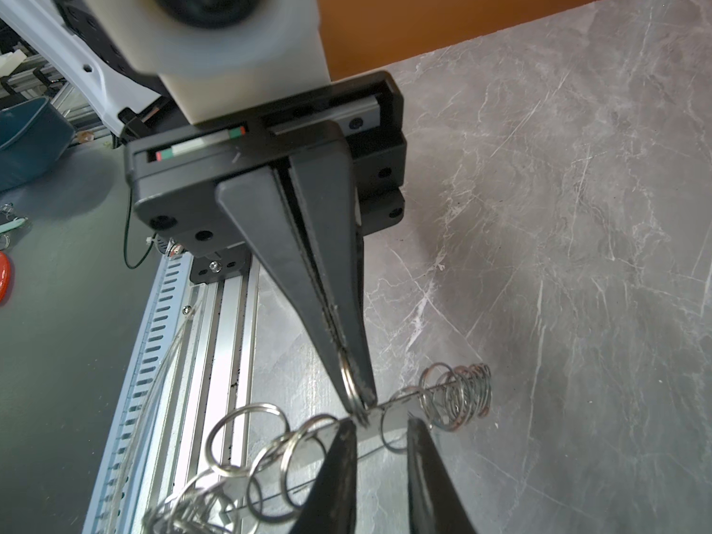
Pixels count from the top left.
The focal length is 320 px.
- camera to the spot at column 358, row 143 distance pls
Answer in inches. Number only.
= 5.2
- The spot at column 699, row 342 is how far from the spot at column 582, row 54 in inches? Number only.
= 15.8
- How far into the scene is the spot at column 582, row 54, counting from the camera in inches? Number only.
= 16.7
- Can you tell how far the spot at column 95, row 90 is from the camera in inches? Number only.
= 11.2
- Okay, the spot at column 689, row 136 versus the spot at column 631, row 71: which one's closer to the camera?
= spot at column 689, row 136
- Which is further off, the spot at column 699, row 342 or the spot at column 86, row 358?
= spot at column 86, row 358
